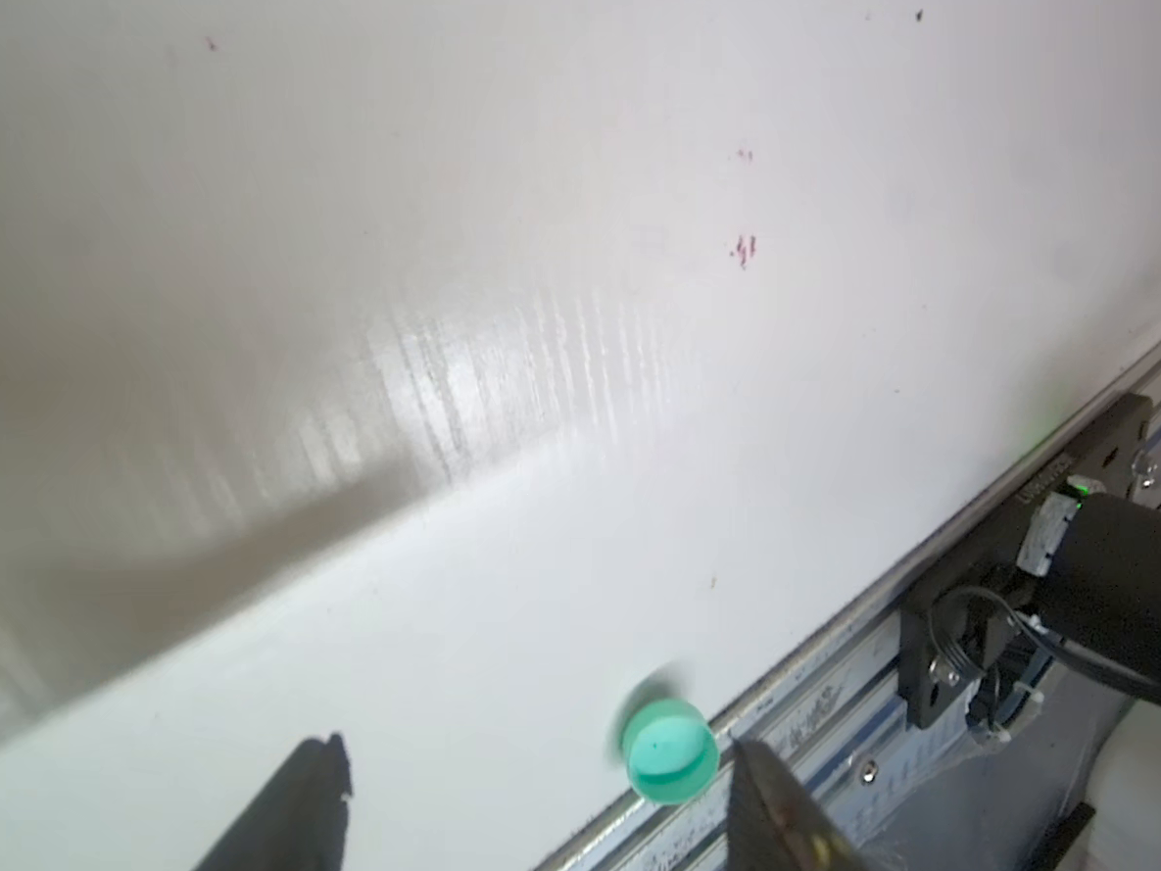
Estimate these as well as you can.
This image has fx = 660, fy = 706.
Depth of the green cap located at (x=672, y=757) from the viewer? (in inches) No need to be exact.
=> Looks like 7 in.
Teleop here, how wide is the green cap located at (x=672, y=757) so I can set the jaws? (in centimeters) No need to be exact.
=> Approximately 3 cm.
